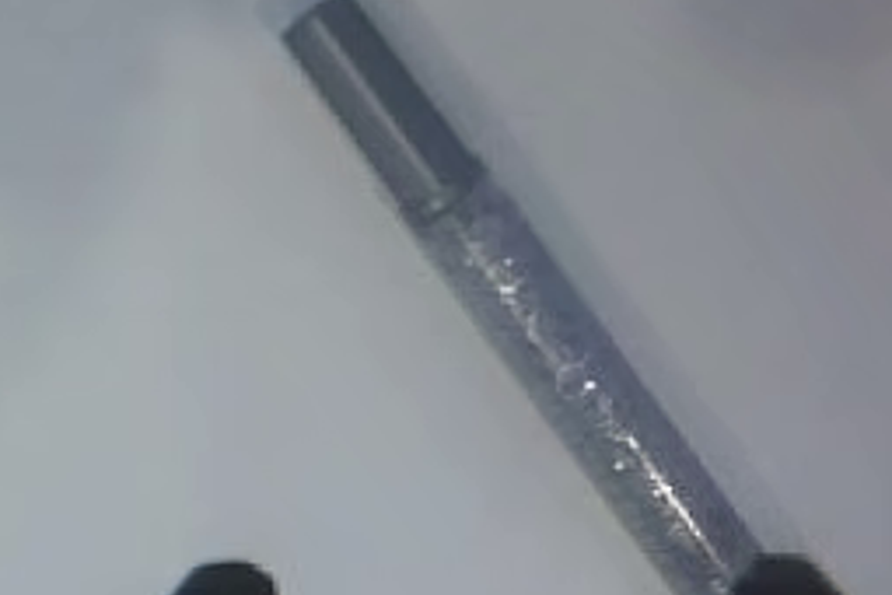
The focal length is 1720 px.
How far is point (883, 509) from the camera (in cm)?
26.6
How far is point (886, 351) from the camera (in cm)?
26.2
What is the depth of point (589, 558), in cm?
25.9
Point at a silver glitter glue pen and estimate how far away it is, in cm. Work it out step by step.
Pixel: (459, 215)
Edges: (489, 344), (572, 284)
Size in the image = sqrt((572 - 489)^2 + (344 - 284)^2) = 102 px
True size: about 1.4 cm
Distance from the camera = focal length * true size / size in the image = 1720 * 1.4 / 102 = 23.6 cm
